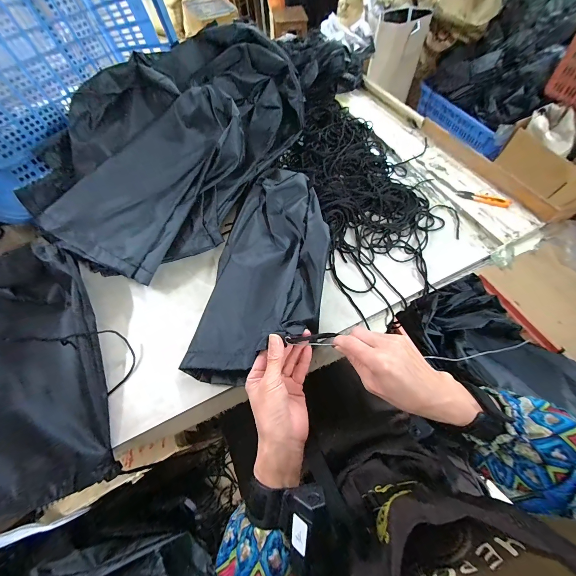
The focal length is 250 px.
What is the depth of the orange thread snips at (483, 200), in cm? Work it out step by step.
Edge pixels: (455, 193), (511, 204)
Actual size: about 12.3 cm
Size in the image = sqrt((511 - 455)^2 + (204 - 193)^2) = 57 px
Depth = focal length * actual size / size in the image = 250 * 12.3 / 57 = 53.9 cm
